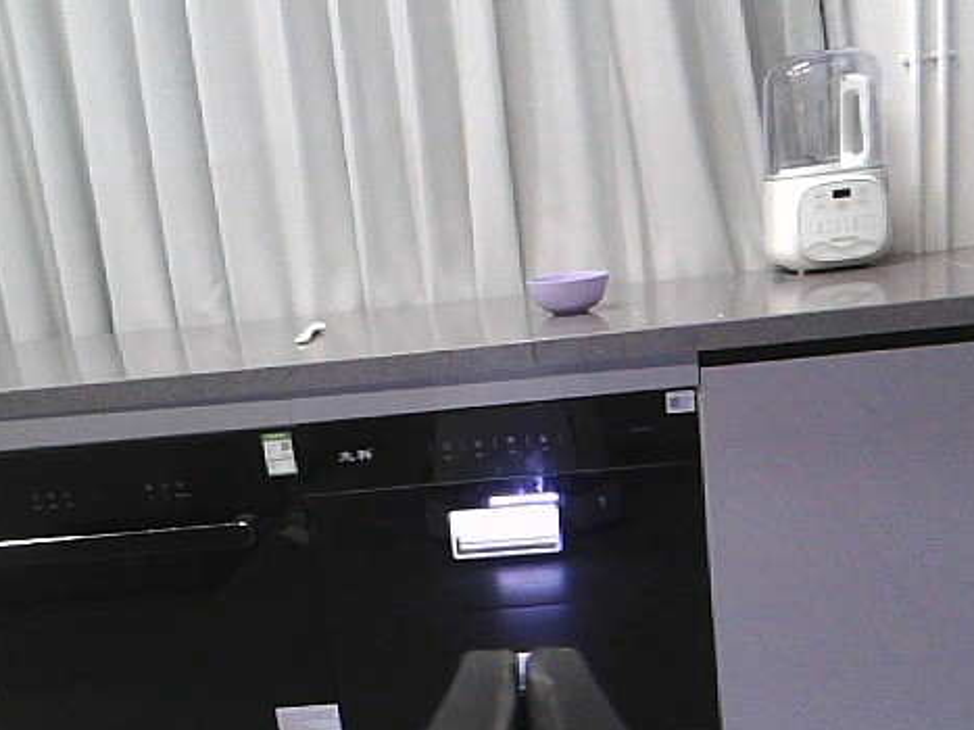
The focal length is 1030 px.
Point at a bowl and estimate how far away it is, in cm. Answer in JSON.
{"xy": [564, 293], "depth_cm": 162.9}
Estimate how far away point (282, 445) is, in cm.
147.6
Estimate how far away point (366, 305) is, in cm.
207.7
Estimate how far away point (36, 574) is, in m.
1.562
